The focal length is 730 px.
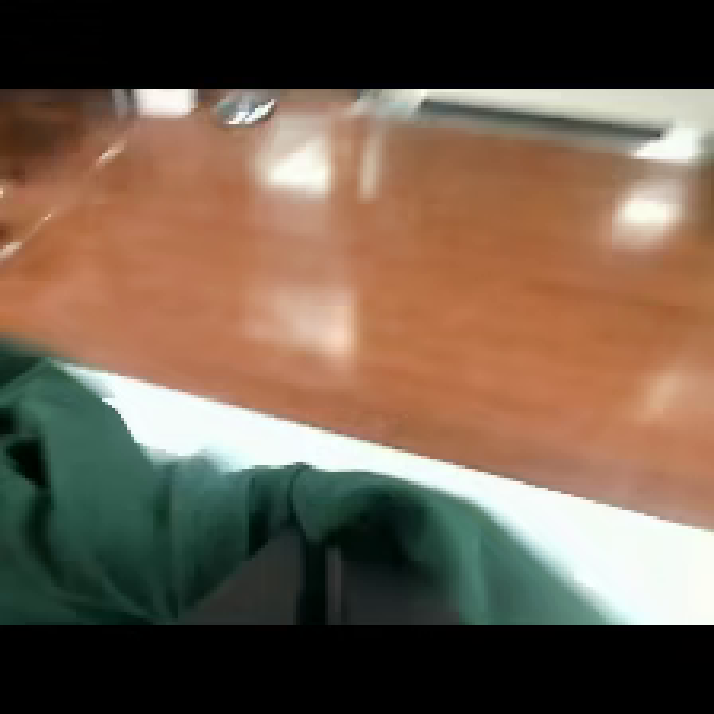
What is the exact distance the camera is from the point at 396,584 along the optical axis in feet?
0.482

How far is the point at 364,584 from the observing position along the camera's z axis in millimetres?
148
